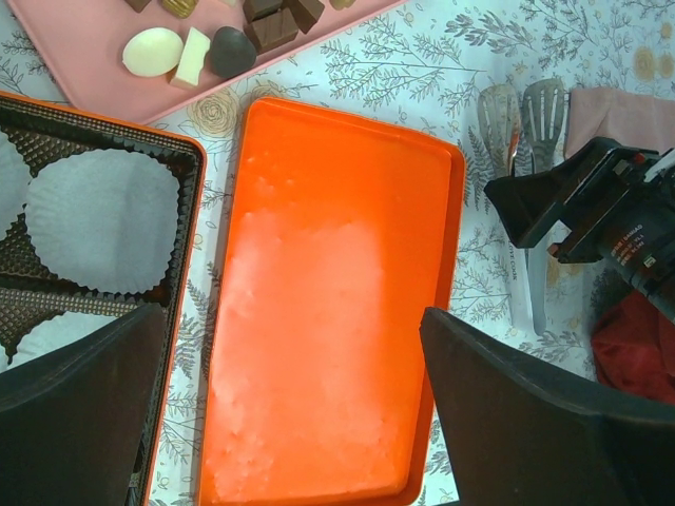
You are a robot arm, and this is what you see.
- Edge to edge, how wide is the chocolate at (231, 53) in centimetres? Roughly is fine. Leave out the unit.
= 3
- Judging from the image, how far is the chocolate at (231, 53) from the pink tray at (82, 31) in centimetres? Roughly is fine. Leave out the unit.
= 9
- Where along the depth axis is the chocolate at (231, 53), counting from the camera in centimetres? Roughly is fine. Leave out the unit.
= 31
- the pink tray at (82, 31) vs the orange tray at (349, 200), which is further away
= orange tray
